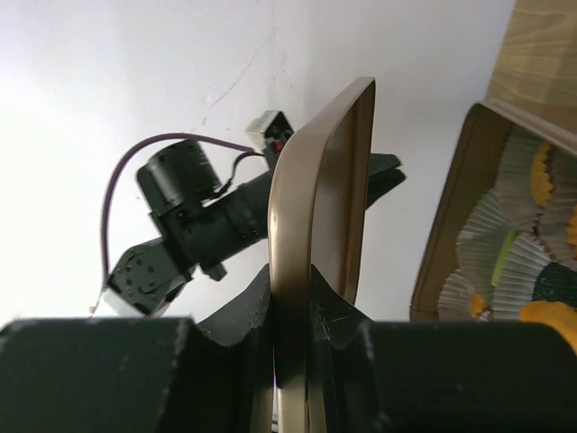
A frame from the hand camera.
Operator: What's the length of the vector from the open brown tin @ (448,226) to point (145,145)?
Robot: 17.0 inches.
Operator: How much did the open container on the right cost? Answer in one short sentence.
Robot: The photo can't tell us what it cost.
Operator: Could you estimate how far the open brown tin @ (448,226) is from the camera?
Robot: 10.9 inches.
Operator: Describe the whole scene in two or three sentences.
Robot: Two dark gripper fingers at the bottom hold a shallow brownish piece with a raised rim, seen nearly edge-on. Behind it, a black robotic arm with a purplish cable stands out against a white surface. On the right is an open brown container holding pleated, pale pieces along with yellow and green bits.
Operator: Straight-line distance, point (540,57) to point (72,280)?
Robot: 30.8 inches.
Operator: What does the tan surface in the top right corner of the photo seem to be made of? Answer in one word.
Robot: Wood
